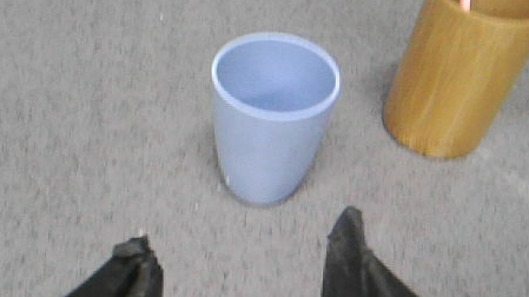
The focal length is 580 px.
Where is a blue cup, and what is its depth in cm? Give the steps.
Location: (275, 80)
Opposite edges: (276, 33), (276, 202)
Span in the image = 202 - 33 = 169 px
True span ≈ 11.5 cm
Depth = focal length · true span / span in the image = 580 · 11.5 / 169 = 39.5 cm
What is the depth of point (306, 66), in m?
0.378
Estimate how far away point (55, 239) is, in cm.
38.3
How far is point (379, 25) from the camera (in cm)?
57.6
